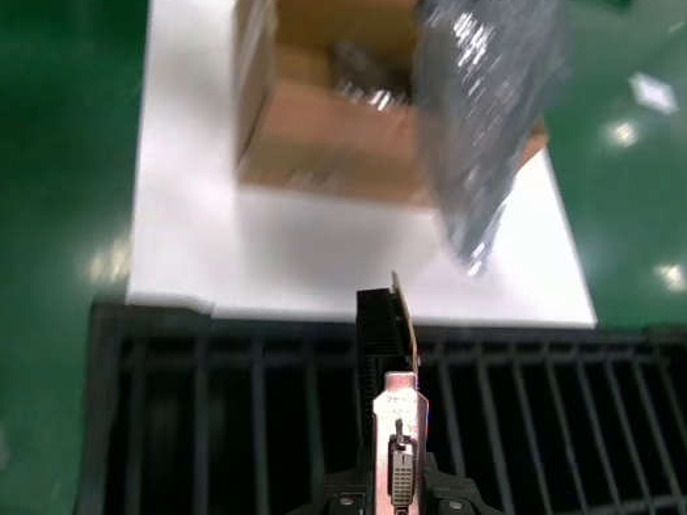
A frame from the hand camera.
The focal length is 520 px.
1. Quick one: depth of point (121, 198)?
123 centimetres from the camera.
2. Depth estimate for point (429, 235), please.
Estimated at 65 centimetres.
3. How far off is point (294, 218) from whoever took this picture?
It's 59 centimetres away.
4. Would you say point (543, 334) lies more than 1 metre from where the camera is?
No
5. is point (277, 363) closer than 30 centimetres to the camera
No
